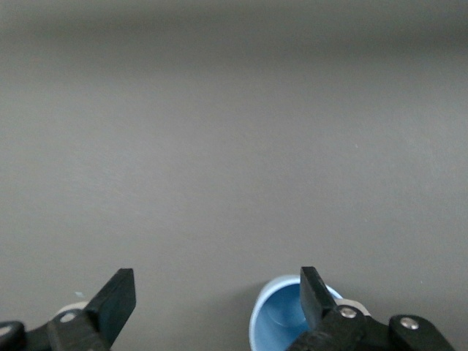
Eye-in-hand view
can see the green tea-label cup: False.
